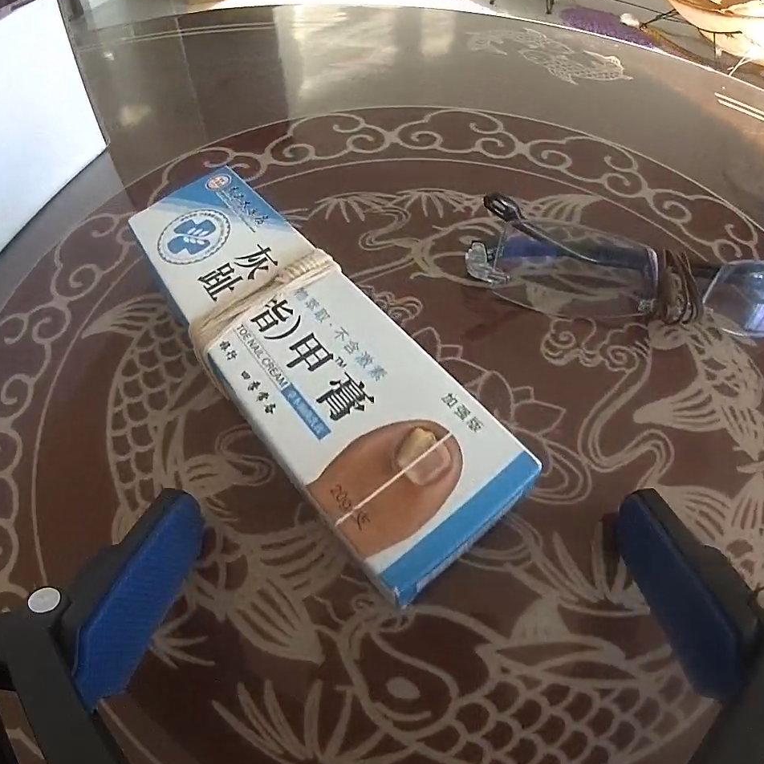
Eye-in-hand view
- Give me the width of the box at pixel (399, 457), please. Report lengths in centimeters.
- 4.0 cm
- Tell me how far into the scene the box at pixel (399, 457) sits, measured from the camera. Report lengths in centimeters.
- 9.4 cm
